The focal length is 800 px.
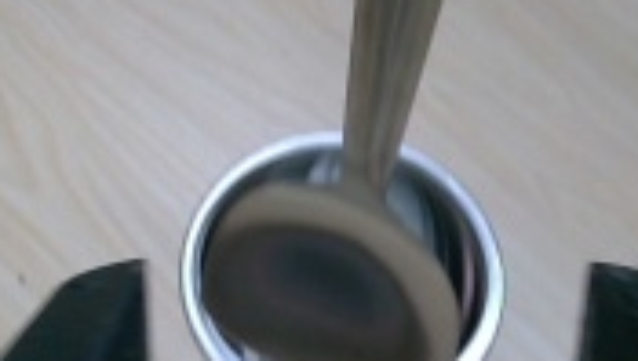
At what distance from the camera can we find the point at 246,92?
0.415m

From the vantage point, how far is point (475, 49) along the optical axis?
0.439m

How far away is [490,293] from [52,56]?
10.00 inches

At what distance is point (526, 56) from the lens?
43.8 centimetres

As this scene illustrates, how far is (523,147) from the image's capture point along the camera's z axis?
1.334ft

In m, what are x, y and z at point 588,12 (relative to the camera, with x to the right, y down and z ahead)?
(0.150, -0.092, 0.458)

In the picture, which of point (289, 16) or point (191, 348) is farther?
point (289, 16)

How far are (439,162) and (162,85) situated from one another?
147mm

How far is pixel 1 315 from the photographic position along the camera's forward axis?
34.4 cm

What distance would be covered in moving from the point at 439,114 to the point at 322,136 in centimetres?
6.3

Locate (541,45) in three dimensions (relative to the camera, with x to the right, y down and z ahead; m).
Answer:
(0.120, -0.072, 0.443)

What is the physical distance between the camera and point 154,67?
421 mm

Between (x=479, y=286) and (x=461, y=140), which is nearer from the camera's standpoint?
(x=479, y=286)

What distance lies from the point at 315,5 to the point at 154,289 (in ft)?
0.616

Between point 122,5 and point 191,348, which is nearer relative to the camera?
point 191,348

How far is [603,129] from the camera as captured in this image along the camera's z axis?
1.364 feet

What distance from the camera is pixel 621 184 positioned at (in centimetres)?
39.9
